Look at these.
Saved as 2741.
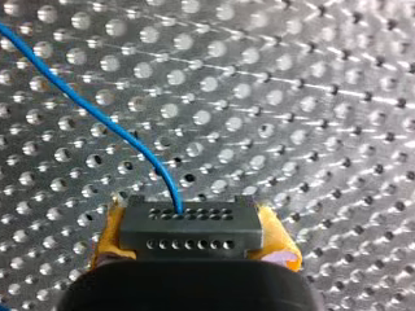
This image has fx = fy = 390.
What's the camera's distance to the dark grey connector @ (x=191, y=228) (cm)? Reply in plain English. Depth: 10.9 centimeters.
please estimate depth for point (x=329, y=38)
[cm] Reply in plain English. Maybe 22.7 centimeters.
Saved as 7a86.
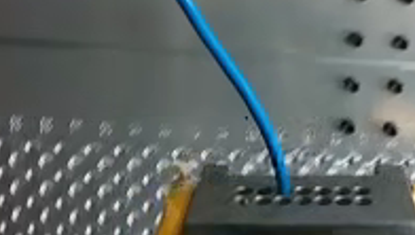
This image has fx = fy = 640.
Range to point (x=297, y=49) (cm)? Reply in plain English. It's about 42.2 centimeters away.
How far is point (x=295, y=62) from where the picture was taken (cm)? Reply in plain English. The depth is 42.4 centimeters.
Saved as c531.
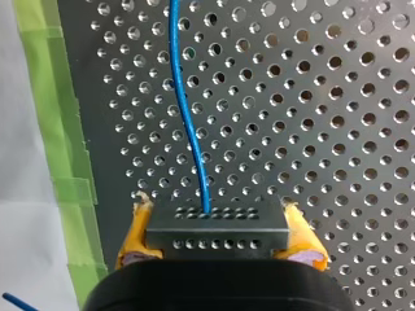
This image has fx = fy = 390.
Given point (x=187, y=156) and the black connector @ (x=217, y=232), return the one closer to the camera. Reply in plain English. The black connector @ (x=217, y=232), by the look of it.
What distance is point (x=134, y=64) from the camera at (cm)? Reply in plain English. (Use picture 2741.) 22.9 centimeters or so.
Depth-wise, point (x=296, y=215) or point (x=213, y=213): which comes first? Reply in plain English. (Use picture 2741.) It looks like point (x=213, y=213) is nearer.
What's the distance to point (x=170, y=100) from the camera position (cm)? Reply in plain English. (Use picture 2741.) Roughly 23.4 centimeters from the viewpoint.
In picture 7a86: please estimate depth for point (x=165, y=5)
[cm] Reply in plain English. 42.4 centimeters from the camera.
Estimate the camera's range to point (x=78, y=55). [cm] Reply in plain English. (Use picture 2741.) Somewhere near 22.7 centimeters.
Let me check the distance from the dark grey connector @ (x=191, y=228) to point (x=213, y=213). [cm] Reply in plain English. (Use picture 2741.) Best guess: 1.2 centimeters.
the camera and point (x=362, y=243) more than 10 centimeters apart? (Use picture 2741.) Yep
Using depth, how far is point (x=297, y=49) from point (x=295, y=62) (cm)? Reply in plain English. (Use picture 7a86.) Best guess: 0.9 centimeters.
